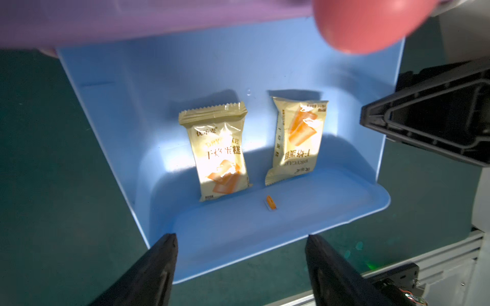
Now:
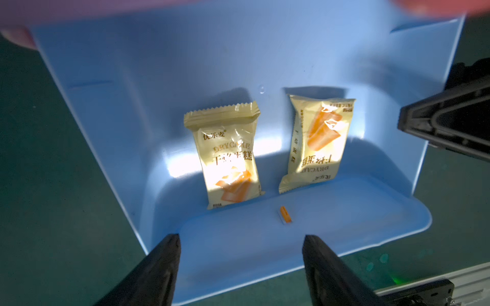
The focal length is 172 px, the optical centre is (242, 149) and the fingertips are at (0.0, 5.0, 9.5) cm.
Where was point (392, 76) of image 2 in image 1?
[357, 81]
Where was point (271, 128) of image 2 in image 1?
[257, 126]
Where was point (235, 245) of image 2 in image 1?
[222, 231]
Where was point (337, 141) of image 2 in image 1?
[314, 137]
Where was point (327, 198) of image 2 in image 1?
[304, 188]
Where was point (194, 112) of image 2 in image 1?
[188, 111]
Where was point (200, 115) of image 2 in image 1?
[194, 114]
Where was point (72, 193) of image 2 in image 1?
[63, 190]
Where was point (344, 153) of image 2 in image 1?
[321, 148]
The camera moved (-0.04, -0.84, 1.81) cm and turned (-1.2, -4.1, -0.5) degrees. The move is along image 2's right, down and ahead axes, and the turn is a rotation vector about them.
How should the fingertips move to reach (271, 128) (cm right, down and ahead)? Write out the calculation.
Same point in image 1: (257, 126)
Lens distortion: small
With the camera's turn undone = (257, 126) rotated by (1.2, 4.1, 0.5) degrees = (270, 122)
Shift in y = 122 − 128 = -6 px, too small to triangulate
Depth ≈ 17.4 cm
Right of the camera = (x − centre x) × depth ÷ focal length = (271 − 242) × 17.4 ÷ 172 = 2.9 cm
Down from the camera = (y − centre y) × depth ÷ focal length = (128 − 149) × 17.4 ÷ 172 = -2.1 cm
From the fingertips = (right, down, depth) − fingertips = (2.9, -2.1, 17.4) − (0.0, 5.0, 9.5) = (2.9, -7.1, 7.9) cm
If I closed now, would that point be between the fingertips? no
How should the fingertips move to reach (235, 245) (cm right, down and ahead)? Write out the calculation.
Same point in image 1: (222, 231)
Lens distortion: small
With the camera's turn undone = (222, 231) rotated by (1.2, 4.1, 0.5) degrees = (234, 226)
Shift in y = 226 − 245 = -19 px
Pixels from centre = 226 − 149 = 77 px
Depth = (focal length × move down − pixels from centre × move ahead) ÷ shift = (172 × (-0.84) − 77 × 1.81) ÷ (-19) = (-144.48 − 139.37) ÷ (-19) = -283.85 ÷ (-19) = 14.9 cm
Right of the camera ≈ -0.6 cm
Down from the camera ≈ 7.8 cm
From the fingertips = (right, down, depth) − fingertips = (-0.6, 7.8, 14.9) − (0.0, 5.0, 9.5) = (-0.6, 2.8, 5.4) cm
If I closed now, would that point be between the fingertips? no
